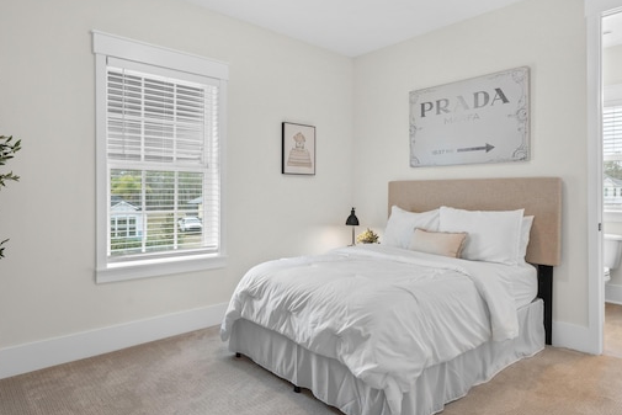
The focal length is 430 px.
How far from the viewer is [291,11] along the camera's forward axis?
12.3 feet

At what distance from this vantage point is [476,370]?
2.57 metres

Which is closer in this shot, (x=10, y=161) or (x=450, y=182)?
(x=10, y=161)

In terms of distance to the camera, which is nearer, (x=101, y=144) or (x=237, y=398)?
(x=237, y=398)

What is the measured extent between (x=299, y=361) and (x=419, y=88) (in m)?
2.93

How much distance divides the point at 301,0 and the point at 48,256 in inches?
106

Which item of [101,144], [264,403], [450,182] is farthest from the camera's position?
[450,182]

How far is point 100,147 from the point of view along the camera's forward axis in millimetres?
3180

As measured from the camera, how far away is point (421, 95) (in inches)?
165

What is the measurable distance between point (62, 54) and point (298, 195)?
2.31 m

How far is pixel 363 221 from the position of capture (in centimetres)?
486

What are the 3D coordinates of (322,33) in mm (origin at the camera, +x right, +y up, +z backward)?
(113, 1701, -4247)

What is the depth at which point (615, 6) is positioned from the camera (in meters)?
2.96

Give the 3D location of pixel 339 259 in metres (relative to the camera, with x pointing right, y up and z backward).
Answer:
(0.21, -0.38, -3.18)

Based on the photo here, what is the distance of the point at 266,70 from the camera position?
416 cm

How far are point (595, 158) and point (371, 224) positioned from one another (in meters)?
2.28

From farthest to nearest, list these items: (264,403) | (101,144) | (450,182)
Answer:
1. (450,182)
2. (101,144)
3. (264,403)

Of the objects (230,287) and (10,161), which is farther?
(230,287)

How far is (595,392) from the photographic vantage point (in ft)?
8.06

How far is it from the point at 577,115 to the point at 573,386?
192 cm

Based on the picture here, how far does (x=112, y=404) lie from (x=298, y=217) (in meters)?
2.46

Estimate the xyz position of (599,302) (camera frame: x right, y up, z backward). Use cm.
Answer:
(211, -69, -308)

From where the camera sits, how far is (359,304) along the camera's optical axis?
83.5 inches
